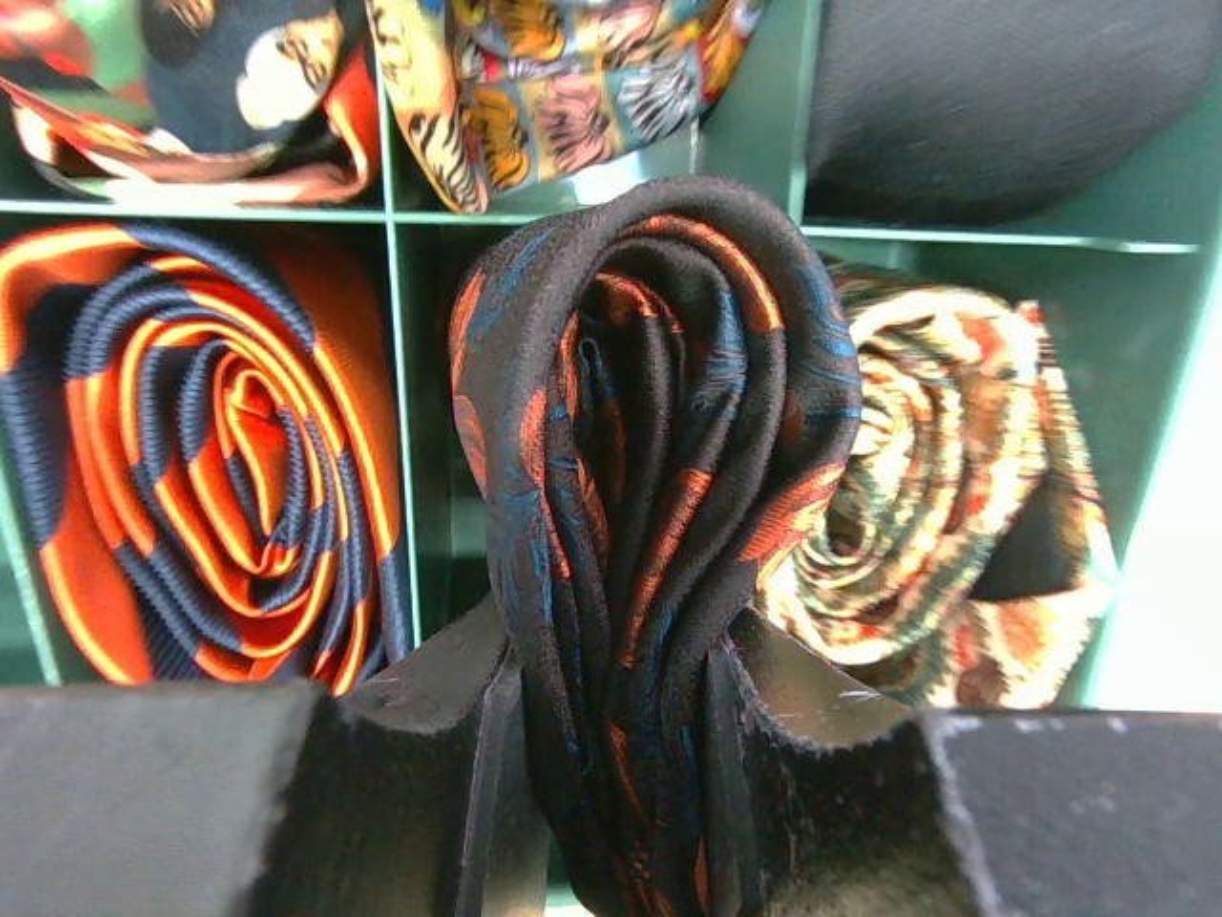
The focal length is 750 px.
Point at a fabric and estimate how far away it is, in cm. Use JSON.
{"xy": [197, 396], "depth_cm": 13.1}
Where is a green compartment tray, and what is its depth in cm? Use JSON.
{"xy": [1117, 262], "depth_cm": 12.2}
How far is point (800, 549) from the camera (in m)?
0.160
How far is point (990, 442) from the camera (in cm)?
14.0
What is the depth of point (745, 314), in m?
0.082
